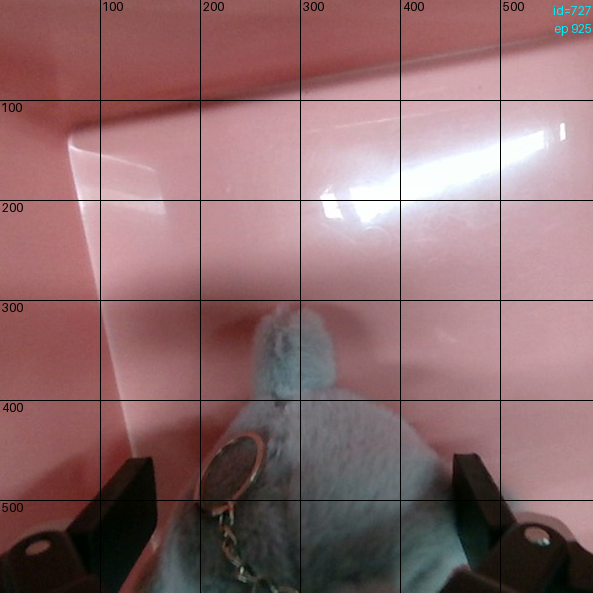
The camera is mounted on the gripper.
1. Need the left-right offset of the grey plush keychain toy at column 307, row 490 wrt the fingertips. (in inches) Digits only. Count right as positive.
0.1
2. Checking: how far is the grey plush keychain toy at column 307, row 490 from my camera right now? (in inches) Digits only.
5.5
